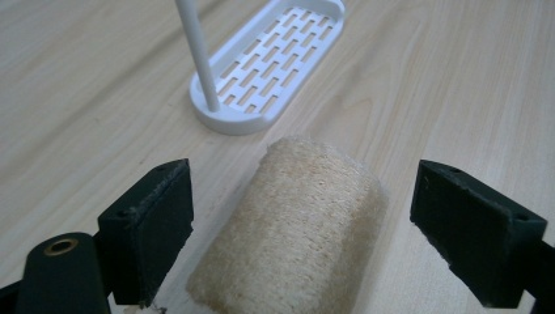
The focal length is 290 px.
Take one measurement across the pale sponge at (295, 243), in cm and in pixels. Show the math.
Real size ≈ 5.5 cm
Edge pixels: (238, 208), (358, 282)
Apparent size = √((358 - 238)² + (282 - 208)²) = 141 px
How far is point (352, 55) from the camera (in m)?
0.235
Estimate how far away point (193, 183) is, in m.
0.177
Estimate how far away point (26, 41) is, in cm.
24.4
